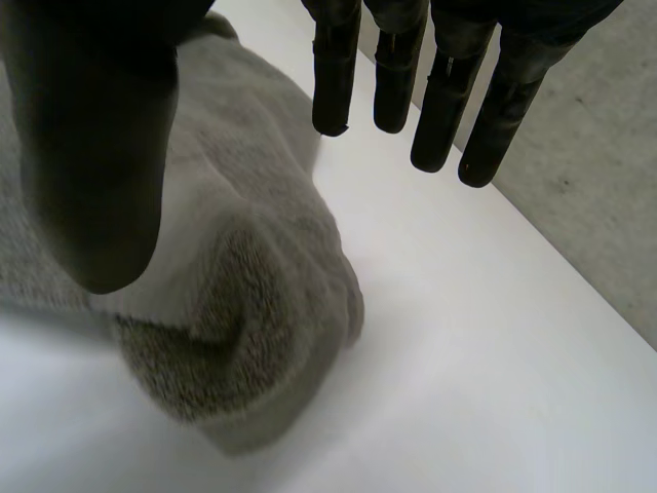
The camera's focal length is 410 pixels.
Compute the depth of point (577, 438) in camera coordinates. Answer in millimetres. 414 millimetres
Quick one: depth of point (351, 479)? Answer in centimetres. 30.6 centimetres
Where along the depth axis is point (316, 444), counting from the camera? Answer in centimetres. 31.1 centimetres
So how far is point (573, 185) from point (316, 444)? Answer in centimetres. 52.9 centimetres
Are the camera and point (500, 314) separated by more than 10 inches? Yes
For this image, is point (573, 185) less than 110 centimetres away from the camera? Yes
